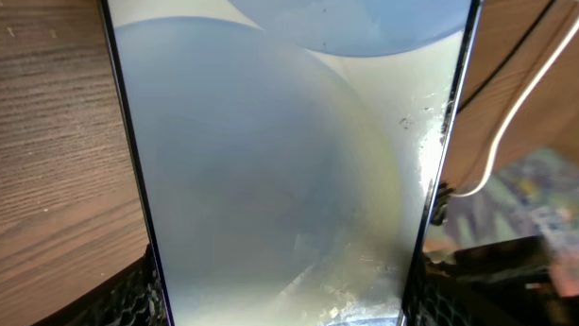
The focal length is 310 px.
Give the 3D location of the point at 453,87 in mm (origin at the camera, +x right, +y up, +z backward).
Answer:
(36, 17, -67)

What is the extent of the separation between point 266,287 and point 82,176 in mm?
141

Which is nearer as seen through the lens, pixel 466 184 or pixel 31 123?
pixel 31 123

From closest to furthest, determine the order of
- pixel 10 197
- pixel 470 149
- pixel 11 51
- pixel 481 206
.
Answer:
pixel 11 51 < pixel 10 197 < pixel 470 149 < pixel 481 206

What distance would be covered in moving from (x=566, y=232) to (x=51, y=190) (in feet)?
3.305

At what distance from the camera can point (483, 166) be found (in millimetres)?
546

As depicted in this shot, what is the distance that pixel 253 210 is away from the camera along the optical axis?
0.253 feet

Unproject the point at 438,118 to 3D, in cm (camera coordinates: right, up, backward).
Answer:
(3.4, 1.0, -6.9)

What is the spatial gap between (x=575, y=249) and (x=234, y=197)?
993 millimetres

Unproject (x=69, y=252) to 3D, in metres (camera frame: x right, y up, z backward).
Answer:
(-0.147, -0.060, -0.203)

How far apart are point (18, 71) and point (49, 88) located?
12mm

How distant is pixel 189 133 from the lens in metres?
0.069

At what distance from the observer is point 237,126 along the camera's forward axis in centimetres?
6.8

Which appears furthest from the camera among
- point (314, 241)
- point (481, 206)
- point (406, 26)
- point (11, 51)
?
point (481, 206)

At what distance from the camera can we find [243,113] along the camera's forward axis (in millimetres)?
67

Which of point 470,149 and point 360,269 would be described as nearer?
point 360,269

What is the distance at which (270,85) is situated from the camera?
6.5 centimetres

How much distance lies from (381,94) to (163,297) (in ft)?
0.268

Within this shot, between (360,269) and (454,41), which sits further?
(360,269)

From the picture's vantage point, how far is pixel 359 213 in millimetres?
78

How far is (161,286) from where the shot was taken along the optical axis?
3.47 inches

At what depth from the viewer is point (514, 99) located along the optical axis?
0.414m
